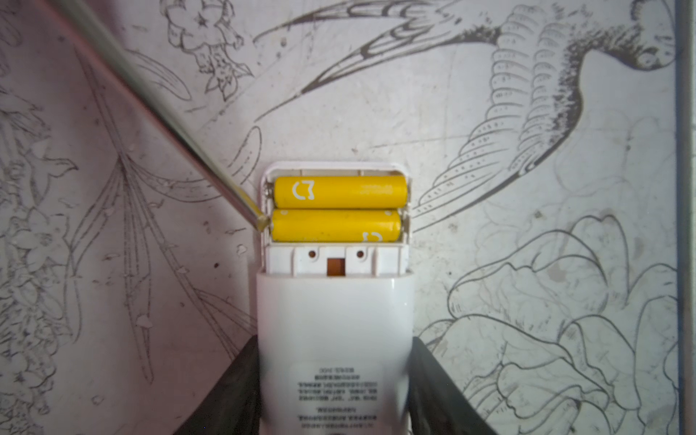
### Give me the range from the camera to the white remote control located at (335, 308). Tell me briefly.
The white remote control located at (335, 308) sits about 79 mm away.

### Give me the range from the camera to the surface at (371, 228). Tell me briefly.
The surface at (371, 228) sits about 80 mm away.

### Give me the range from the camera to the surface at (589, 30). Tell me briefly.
The surface at (589, 30) sits about 91 mm away.

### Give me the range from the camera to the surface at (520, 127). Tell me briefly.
The surface at (520, 127) sits about 93 mm away.

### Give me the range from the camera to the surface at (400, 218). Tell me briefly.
The surface at (400, 218) sits about 84 mm away.

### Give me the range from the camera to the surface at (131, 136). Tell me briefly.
The surface at (131, 136) sits about 89 mm away.

